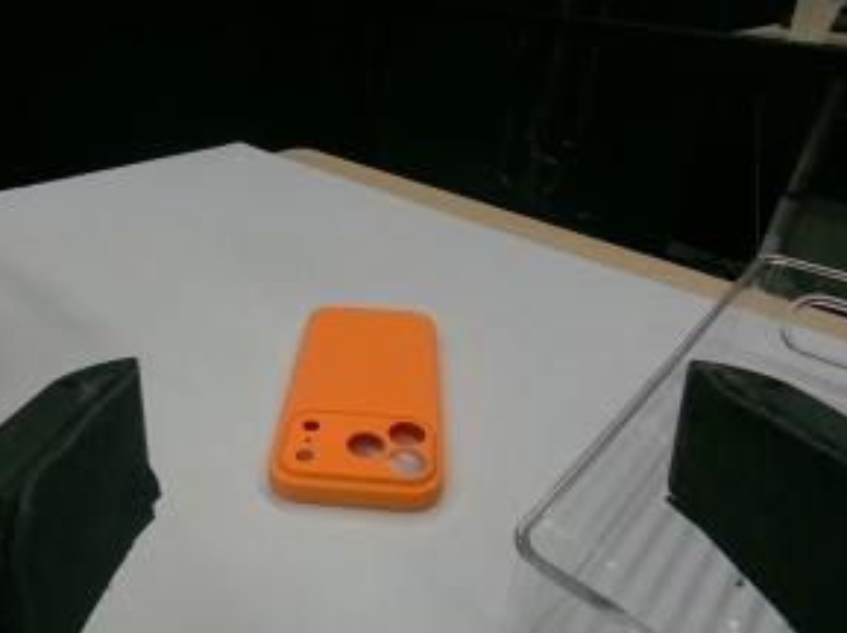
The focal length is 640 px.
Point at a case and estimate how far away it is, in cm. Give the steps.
Position in the image: (364, 408)
Opposite edges: (287, 401), (441, 415)
Apparent size = √((441 − 287)² + (415 − 401)²) = 155 px
Actual size ≈ 7.4 cm
Depth = focal length × actual size / apparent size = 640 × 7.4 / 155 = 30.6 cm
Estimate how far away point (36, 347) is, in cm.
35.9
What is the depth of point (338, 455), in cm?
27.2
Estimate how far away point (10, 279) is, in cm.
42.5
